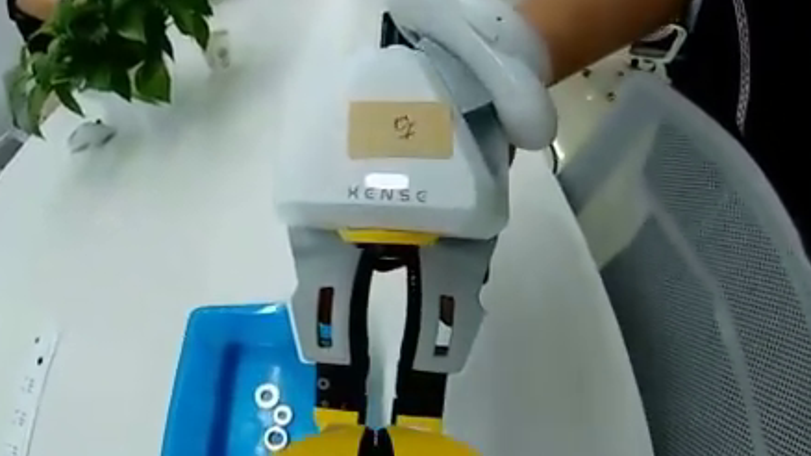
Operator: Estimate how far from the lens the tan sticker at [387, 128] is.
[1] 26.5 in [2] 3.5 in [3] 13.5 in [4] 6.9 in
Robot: [2] 3.5 in
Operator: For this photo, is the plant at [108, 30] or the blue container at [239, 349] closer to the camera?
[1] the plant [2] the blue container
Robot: [2] the blue container
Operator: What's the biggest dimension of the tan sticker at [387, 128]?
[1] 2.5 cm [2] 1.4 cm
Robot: [1] 2.5 cm
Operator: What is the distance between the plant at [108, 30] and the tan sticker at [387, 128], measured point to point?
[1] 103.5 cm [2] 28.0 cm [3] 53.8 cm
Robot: [3] 53.8 cm
